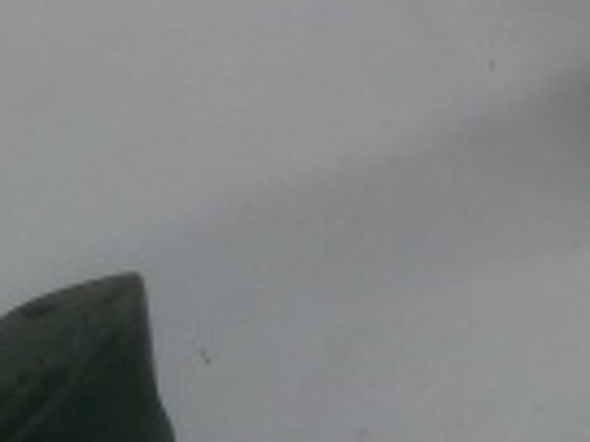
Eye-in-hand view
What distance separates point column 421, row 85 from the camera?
9.2 inches

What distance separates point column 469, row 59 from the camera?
9.5 inches

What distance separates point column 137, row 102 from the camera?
9.1 inches

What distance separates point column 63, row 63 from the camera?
9.6 inches

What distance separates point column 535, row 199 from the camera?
7.9 inches

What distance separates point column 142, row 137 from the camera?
8.8 inches

